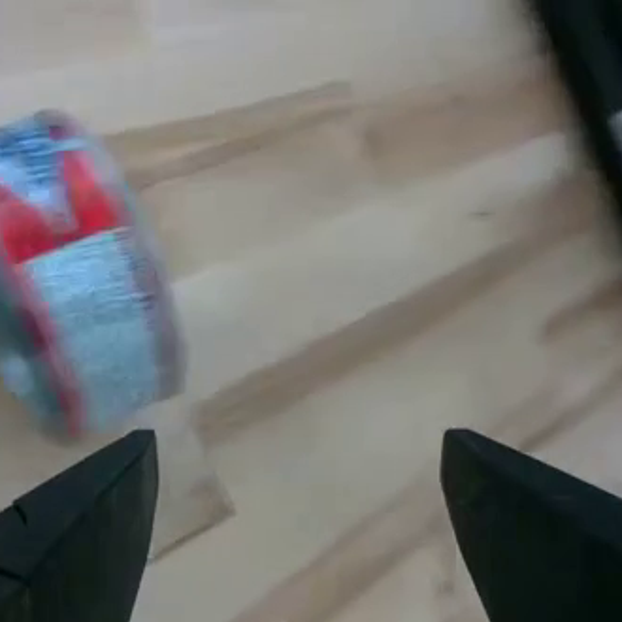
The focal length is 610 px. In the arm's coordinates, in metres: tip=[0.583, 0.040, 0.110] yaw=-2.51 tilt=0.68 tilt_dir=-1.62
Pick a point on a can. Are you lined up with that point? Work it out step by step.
Can: at (63, 264)
Where the gripper would land if it went straight down: (128, 450)
Gap right in the picture ≈ -0.038 m
Gap up in the picture ≈ 0.039 m
Picture right, in the arm's axes = (cos(yaw), sin(yaw)) = (cos(-2.51), sin(-2.51)) = (-0.807, -0.590)
Picture up, in the arm's axes = (-sin(yaw), cos(yaw)) = (0.590, -0.807)
Move = gap right · picture right + gap up · picture up = -0.038 · (-0.807, -0.590) + 0.039 · (0.590, -0.807) = (0.054, -0.009) m
Goal = tip + move = (0.583, 0.040) + (0.054, -0.009) = (0.637, 0.031) m
Distance to move = √(0.054² + (-0.009)²) = 0.055 m
Lined up (within 0.02 m)? 0.055 ≥ 0.02, so no
